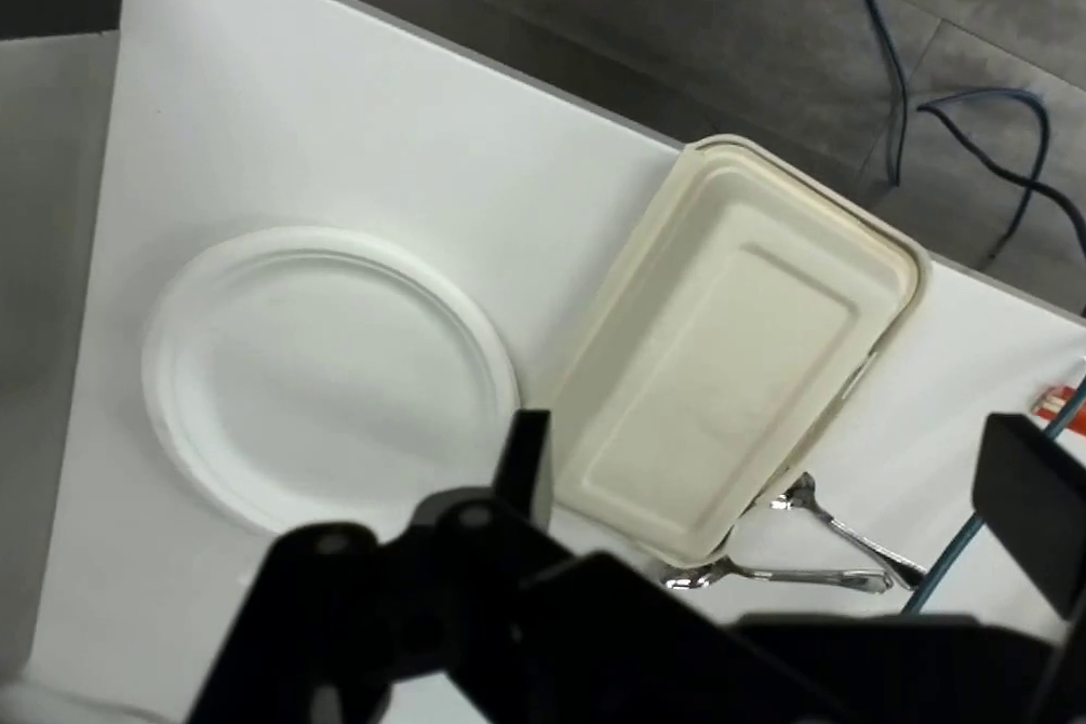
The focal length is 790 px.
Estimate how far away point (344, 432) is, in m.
0.51
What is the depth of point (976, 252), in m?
1.36
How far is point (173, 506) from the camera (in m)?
0.54
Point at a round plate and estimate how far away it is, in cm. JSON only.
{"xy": [327, 377], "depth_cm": 49.4}
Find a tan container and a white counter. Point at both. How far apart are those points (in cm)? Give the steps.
Tan container: at (710, 365), depth ~ 41.4 cm
White counter: at (369, 129), depth ~ 43.4 cm
Gap across the image ~ 22.5 cm
Depth gap = 43.4 - 41.4 = 2.0 cm
Total distance = sqrt(gap across the image**2 + depth gap**2) = sqrt(22.5**2 + 2.0**2) = 22.6 cm
